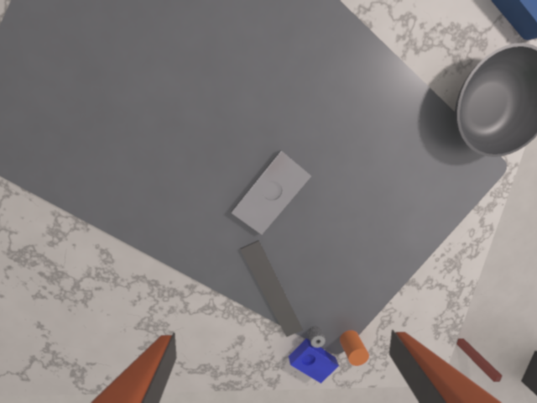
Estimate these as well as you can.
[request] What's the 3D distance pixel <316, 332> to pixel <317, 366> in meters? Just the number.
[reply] 0.058
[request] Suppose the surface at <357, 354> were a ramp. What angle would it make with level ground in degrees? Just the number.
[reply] 1
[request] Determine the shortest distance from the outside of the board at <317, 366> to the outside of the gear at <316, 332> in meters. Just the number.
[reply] 0.005
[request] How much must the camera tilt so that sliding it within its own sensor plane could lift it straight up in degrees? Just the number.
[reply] 72
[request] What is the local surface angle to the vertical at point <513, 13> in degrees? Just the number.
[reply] 0
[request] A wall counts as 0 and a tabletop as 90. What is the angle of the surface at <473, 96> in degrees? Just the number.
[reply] 90
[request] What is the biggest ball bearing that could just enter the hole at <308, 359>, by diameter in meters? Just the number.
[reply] 0.020
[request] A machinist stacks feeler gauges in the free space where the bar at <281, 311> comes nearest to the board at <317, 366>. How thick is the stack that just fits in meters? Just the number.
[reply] 0.019
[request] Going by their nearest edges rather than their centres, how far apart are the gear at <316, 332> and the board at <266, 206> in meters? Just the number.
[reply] 0.169
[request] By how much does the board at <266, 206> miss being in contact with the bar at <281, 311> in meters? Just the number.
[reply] 0.010
